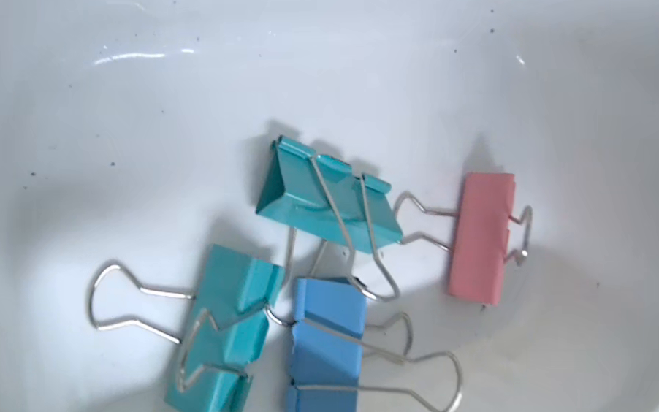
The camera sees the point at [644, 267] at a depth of 22.1 centimetres.
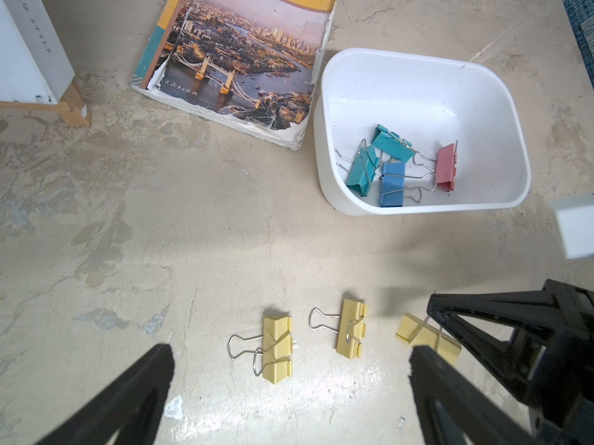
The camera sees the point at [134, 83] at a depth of 23.5 centimetres.
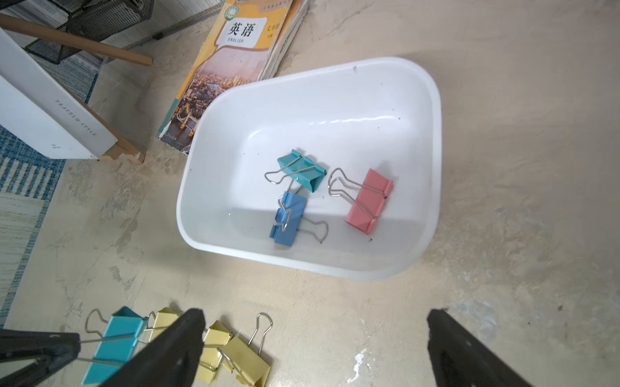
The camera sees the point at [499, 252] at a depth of 17.8 centimetres.
